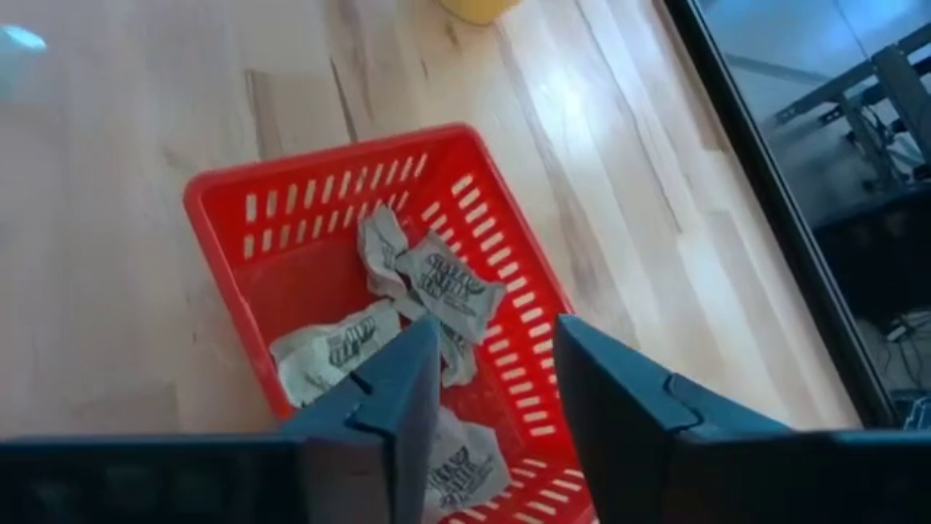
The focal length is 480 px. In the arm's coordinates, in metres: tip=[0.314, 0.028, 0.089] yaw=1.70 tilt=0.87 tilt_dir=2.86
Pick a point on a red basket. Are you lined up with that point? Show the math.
Red basket: pixel (277, 211)
Spot straight below the gripper: (382, 399)
Offset right in the image ≈ -0.053 m
Offset up in the image ≈ 0.055 m
Image right, in the arm's axes = (cos(yaw), sin(yaw)) = (cos(1.70), sin(1.70)) = (-0.129, 0.992)
Image up, in the arm's axes = (-sin(yaw), cos(yaw)) = (-0.992, -0.129)
Move = offset right · image right + offset up · image up = -0.053 · (-0.129, 0.992) + 0.055 · (-0.992, -0.129) = (-0.048, -0.060) m
Goal = tip + move = (0.314, 0.028) + (-0.048, -0.060) = (0.266, -0.032) m
Length of the move = √((-0.048)² + (-0.060)²) = 0.077 m
Lined up (within 0.02 m)? 0.077 ≥ 0.02, so no
